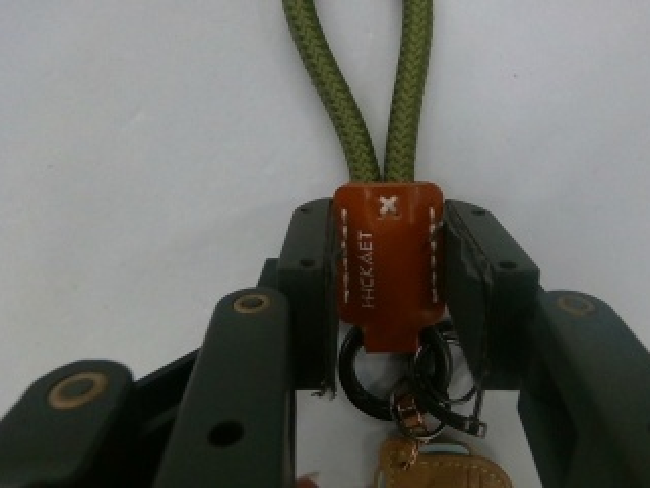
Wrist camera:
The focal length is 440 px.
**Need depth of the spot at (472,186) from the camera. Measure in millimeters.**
107

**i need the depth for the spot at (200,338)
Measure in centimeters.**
11.6

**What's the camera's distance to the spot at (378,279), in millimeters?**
89

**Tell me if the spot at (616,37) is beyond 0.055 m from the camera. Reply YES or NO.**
YES

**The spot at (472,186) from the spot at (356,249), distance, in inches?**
1.5

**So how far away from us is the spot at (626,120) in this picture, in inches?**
4.0

